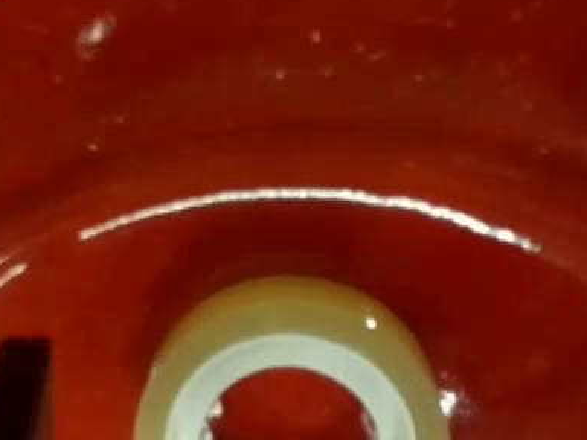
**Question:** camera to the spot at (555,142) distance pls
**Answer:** Looks like 0.153 metres.

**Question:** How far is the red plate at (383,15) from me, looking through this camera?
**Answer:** 0.142 metres, roughly.

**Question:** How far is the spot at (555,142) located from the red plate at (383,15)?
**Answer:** Best guess: 0.030 metres.

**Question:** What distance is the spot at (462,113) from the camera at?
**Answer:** The depth is 0.151 metres.

